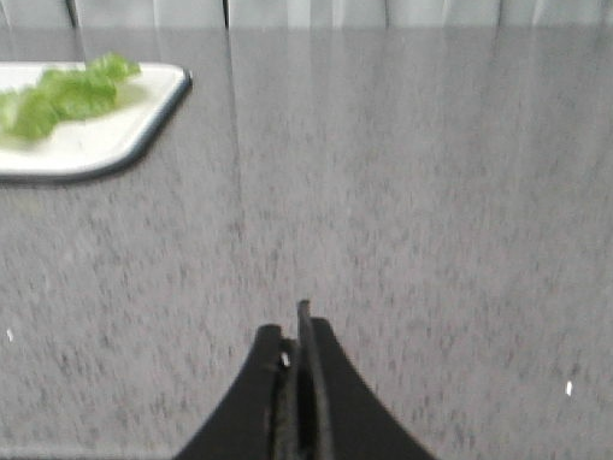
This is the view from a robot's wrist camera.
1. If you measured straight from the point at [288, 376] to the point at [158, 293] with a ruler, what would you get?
19.1 centimetres.
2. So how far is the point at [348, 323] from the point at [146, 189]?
17.0 centimetres.
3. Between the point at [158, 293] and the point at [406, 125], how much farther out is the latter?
17.9 centimetres.
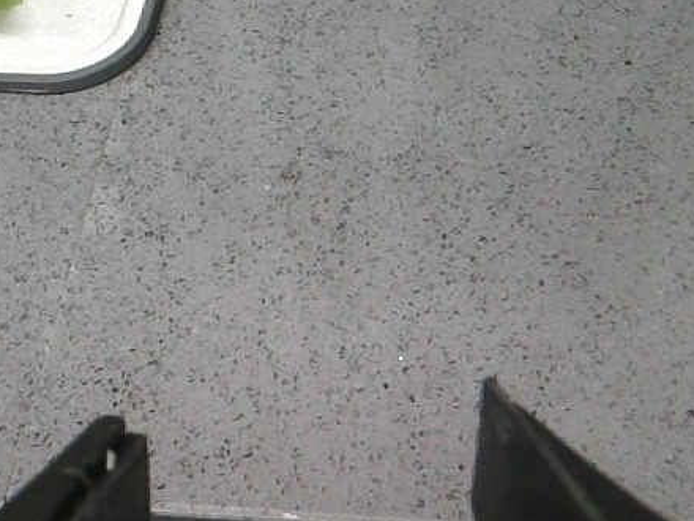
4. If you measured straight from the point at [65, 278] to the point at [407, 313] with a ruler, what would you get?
13.6 centimetres.
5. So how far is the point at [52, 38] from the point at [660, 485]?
32.2 centimetres.
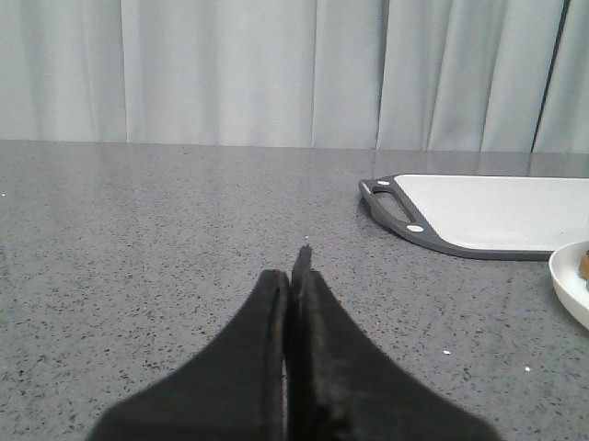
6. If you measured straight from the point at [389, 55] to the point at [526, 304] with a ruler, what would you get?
52.3 centimetres.
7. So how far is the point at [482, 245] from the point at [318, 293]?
33.6 centimetres.
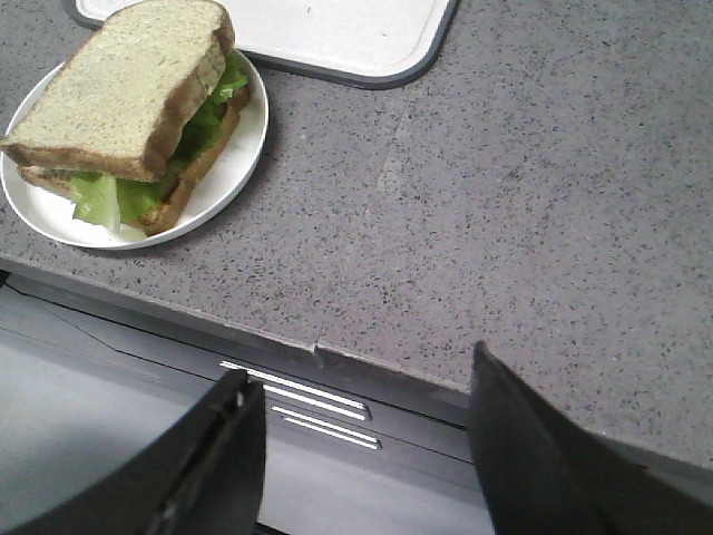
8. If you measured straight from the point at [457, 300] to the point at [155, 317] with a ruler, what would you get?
19.8 centimetres.
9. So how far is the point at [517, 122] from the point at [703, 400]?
19.9 centimetres.
